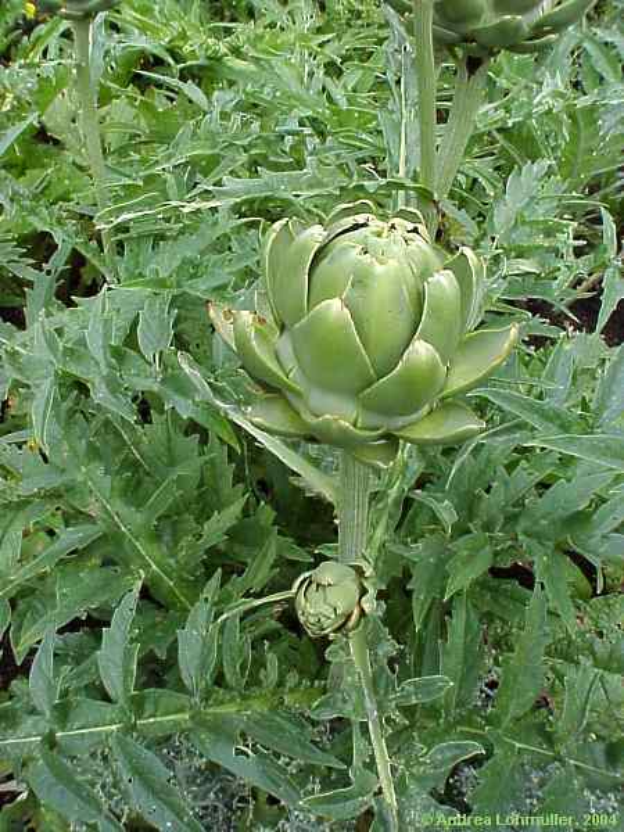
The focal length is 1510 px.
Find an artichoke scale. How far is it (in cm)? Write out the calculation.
Location: (382, 311)
Edge pixels: (373, 258), (387, 373)
Size in the image = sqrt((387 - 373)^2 + (373 - 258)^2) = 116 px
Real size ≈ 4.7 cm
Depth = focal length * real size / size in the image = 1510 * 4.7 / 116 = 61.2 cm
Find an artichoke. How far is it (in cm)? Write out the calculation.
Location: (366, 334)
Edge pixels: (211, 304), (497, 365)
Size in the image = sqrt((497 - 211)^2 + (365 - 304)^2) = 292 px
Real size ≈ 12.0 cm
Depth = focal length * real size / size in the image = 1510 * 12.0 / 292 = 62.1 cm
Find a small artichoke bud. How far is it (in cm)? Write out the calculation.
Location: (329, 599)
Edge pixels: (315, 637), (341, 563)
Size in the image = sqrt((341 - 315)^2 + (637 - 563)^2) = 78 px
Real size ≈ 3.4 cm
Depth = focal length * real size / size in the image = 1510 * 3.4 / 78 = 65.8 cm
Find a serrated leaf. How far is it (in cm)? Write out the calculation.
Location: (262, 436)
Edge pixels: (178, 359), (336, 498)
Size in the image = sqrt((336 - 178)^2 + (498 - 359)^2) = 210 px
Real size ≈ 9.8 cm
Depth = focal length * real size / size in the image = 1510 * 9.8 / 210 = 70.5 cm
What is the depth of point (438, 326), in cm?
61.3
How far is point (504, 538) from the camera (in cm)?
84.6
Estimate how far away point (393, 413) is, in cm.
63.0
